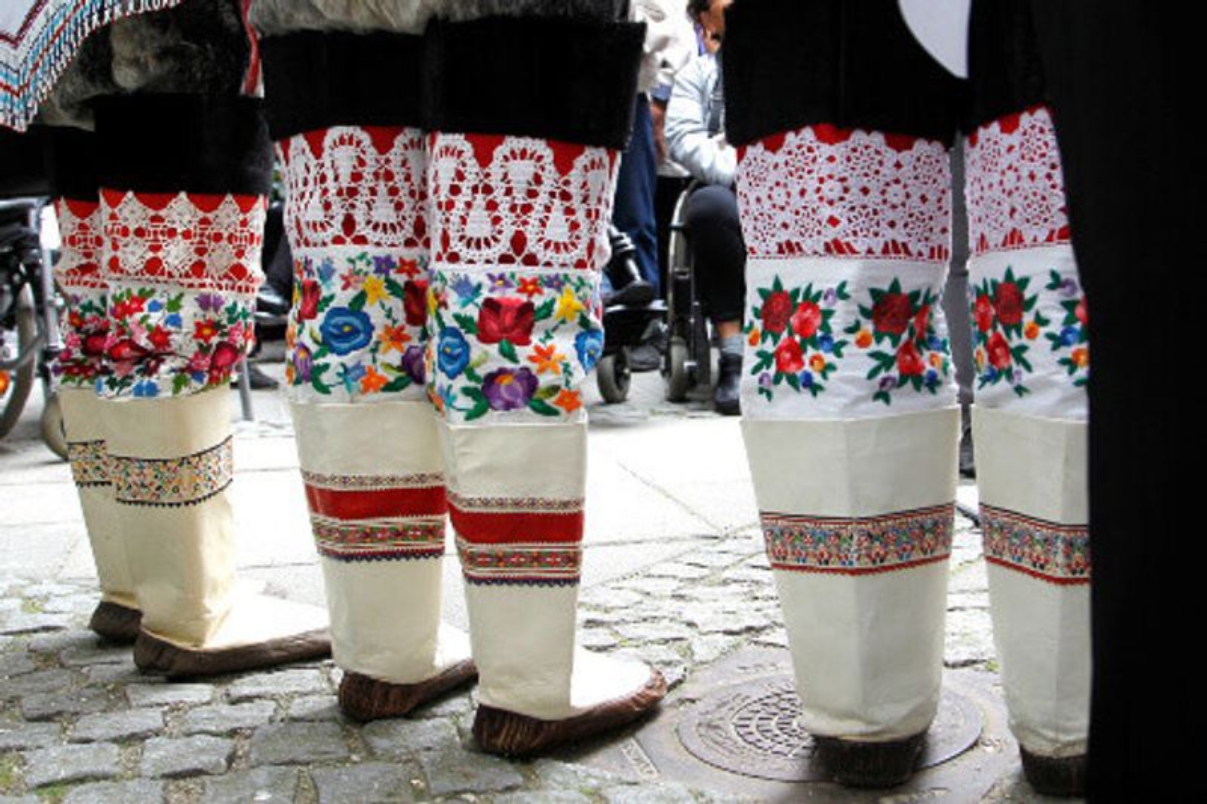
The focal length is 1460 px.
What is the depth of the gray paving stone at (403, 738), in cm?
206.8
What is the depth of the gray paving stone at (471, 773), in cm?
192.9
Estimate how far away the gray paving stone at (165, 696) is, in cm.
231.1
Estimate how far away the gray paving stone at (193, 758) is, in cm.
202.1
